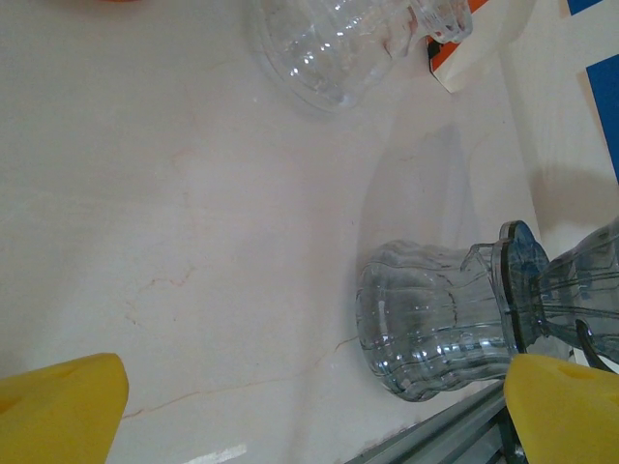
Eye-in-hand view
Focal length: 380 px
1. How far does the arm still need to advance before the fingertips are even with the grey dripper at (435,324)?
9.8 cm
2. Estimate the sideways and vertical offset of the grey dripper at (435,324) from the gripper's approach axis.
6.7 cm to the right and 6.5 cm down
